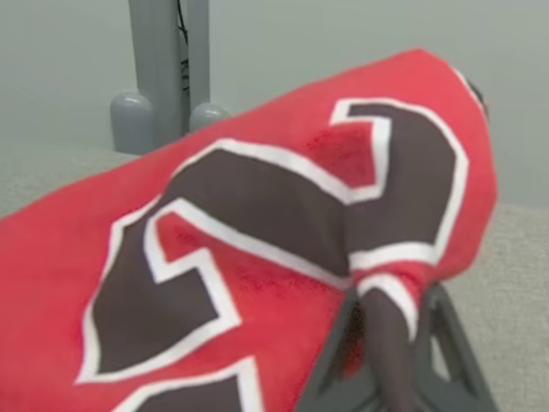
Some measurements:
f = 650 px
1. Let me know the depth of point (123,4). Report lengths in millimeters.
558 millimeters.
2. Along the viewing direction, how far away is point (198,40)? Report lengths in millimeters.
563 millimeters.
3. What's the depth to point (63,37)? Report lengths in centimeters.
58.3 centimeters.
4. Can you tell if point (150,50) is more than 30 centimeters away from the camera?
Yes.
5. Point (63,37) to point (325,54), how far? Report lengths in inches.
8.6 inches.
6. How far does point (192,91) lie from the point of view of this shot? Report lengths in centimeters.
59.3 centimeters.
